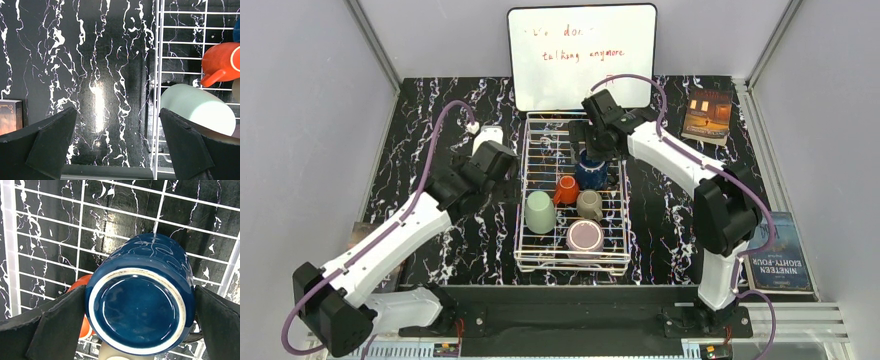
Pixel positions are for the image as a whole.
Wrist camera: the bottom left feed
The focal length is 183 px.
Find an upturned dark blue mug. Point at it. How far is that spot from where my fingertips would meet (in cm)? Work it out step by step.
Where the fingertips would meet: at (140, 289), depth ≈ 14.9 cm
Upturned dark blue mug: at (138, 305), depth ≈ 12.4 cm
Forward = object depth - fingertip depth = 12.4 - 14.9 = -2.5 cm
Right of the fingertips ≈ -0.1 cm
Down from the fingertips ≈ 0.8 cm
Straight-line distance = sqrt(forward^2 + right^2 + down^2) = sqrt((-2.5)^2 + (-0.1)^2 + 0.8^2) = 2.6 cm
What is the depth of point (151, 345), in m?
0.13
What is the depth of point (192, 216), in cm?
22.4
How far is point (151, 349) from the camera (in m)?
0.13
